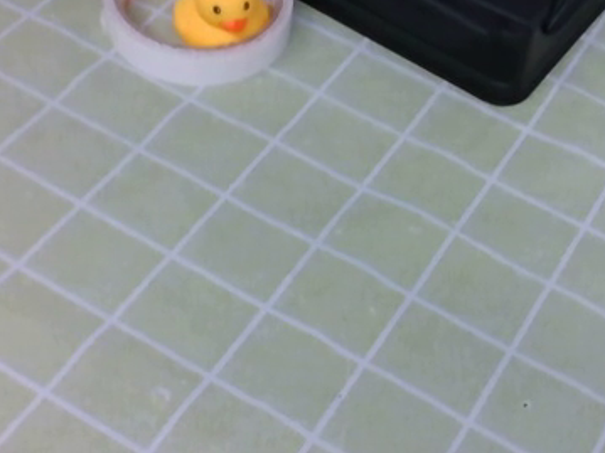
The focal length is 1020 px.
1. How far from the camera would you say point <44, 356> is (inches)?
16.2
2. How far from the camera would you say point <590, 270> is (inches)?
18.0
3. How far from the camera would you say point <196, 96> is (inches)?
19.8
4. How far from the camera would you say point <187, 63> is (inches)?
19.7
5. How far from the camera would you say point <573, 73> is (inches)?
21.0
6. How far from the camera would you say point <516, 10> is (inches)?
19.9
